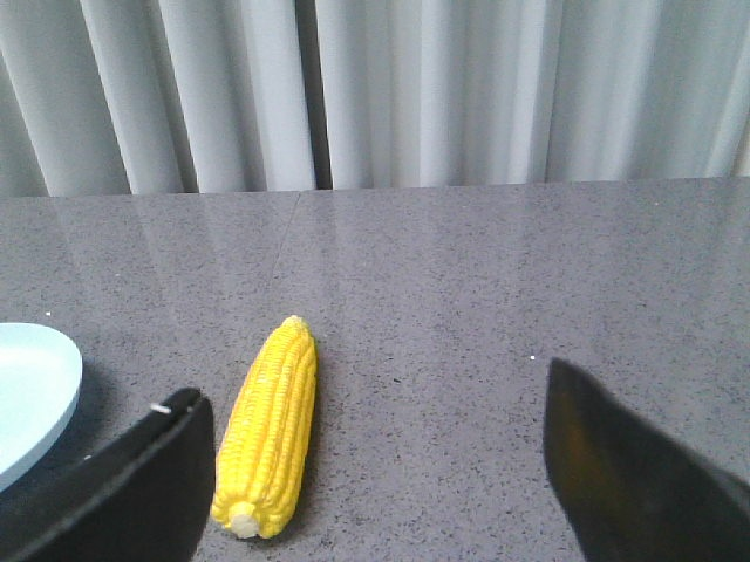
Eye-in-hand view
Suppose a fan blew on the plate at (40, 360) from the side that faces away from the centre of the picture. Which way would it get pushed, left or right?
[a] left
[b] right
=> b
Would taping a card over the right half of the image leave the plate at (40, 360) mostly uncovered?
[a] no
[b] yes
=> b
